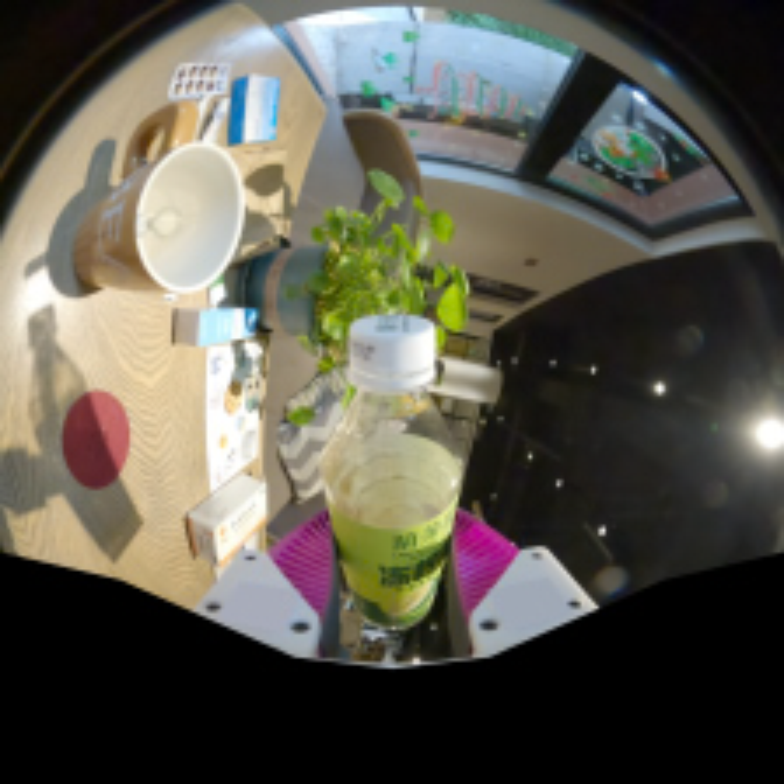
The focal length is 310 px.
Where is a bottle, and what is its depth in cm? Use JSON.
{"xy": [393, 470], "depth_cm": 9.2}
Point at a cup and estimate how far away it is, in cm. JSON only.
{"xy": [176, 218], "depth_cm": 14.7}
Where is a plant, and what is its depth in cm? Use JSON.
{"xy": [365, 271], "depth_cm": 33.4}
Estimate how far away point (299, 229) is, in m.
0.793
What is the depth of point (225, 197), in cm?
14.6
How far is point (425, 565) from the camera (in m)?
0.105
